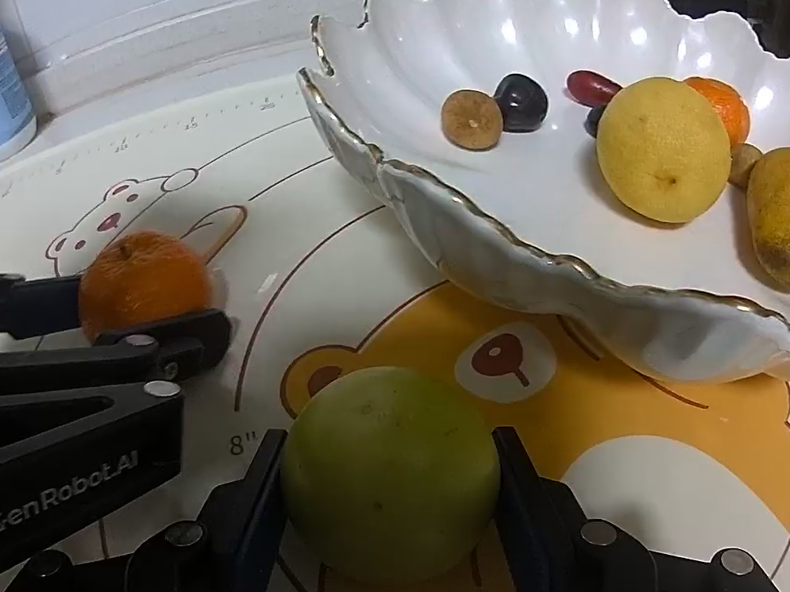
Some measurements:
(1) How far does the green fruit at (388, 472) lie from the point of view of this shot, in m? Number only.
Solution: 0.084
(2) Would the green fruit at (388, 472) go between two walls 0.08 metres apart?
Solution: Yes
